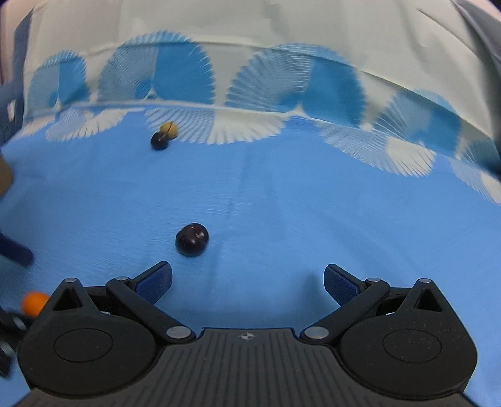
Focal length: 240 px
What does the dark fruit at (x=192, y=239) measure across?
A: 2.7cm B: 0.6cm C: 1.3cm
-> A
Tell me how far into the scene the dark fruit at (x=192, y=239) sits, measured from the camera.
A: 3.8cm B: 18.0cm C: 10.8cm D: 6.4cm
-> B
